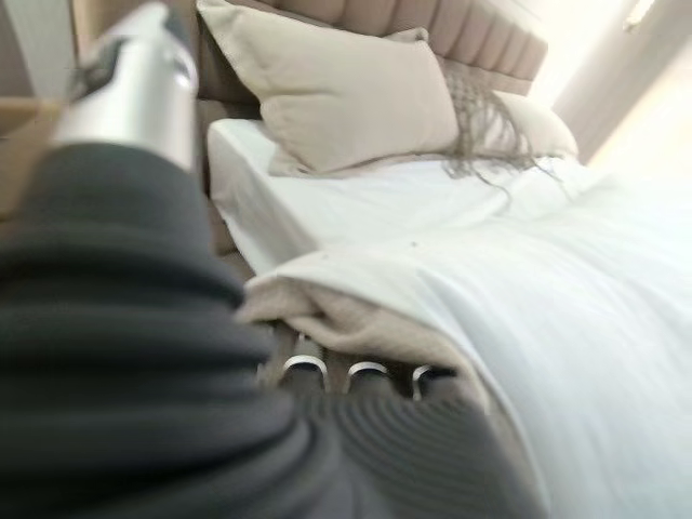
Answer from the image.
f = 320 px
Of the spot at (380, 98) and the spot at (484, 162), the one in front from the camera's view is the spot at (380, 98).
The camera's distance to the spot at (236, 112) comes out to 0.756 m.
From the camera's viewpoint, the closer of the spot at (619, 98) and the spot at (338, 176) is the spot at (338, 176).
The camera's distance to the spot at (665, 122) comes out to 2.147 m.
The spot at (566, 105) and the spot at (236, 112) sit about 2.745 m from each other.
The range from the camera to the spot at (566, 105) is 2.420 m.
